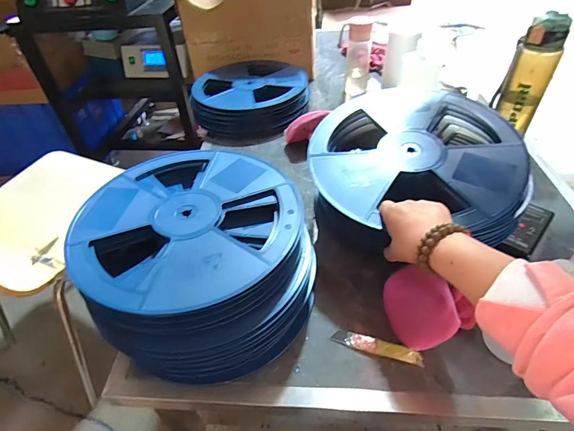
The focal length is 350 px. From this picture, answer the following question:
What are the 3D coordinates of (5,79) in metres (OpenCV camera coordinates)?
(-1.129, -0.545, 1.364)

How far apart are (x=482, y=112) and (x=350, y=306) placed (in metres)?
0.385

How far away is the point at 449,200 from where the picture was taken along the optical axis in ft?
1.726

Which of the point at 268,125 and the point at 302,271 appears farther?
the point at 268,125

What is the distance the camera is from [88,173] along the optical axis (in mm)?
955

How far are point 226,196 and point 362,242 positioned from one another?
0.261 m

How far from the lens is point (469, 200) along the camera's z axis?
49.7 cm

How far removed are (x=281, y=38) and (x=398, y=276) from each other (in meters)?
0.861

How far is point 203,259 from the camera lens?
436 mm

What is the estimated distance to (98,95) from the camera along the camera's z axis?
5.232ft

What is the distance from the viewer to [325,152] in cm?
59.7

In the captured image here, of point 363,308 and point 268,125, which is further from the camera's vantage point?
point 268,125

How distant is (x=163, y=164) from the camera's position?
59.2cm

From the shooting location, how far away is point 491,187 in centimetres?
49.6

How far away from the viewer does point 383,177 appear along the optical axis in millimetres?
547

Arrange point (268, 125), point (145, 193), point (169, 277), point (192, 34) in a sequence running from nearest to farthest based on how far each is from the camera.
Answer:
1. point (169, 277)
2. point (145, 193)
3. point (268, 125)
4. point (192, 34)

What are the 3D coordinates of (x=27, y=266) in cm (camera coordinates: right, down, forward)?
(-53.2, 10.5, 70.0)

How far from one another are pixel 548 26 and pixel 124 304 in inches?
33.32

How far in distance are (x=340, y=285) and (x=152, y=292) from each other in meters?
0.296

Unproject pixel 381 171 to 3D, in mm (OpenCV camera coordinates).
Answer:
(147, -68, 554)

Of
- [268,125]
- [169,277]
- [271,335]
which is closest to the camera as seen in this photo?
[169,277]

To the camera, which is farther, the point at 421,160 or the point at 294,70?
the point at 294,70

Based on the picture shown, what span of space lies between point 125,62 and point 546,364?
1.711m
